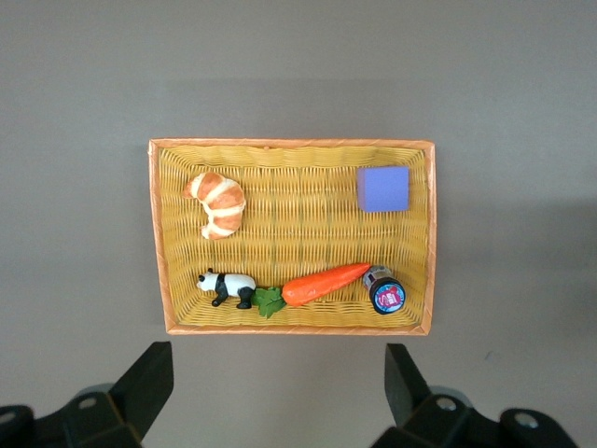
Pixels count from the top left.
(1) I need the width of the basket. Report lengths in inches.
Solution: My estimate is 10.8 in.
(2) How long is the basket in actual size? Report lengths in inches.
Solution: I'd say 15.4 in.
(3) How far is the basket from me, looking through this camera? Report lengths in inches.
Solution: It's about 22.3 in away.
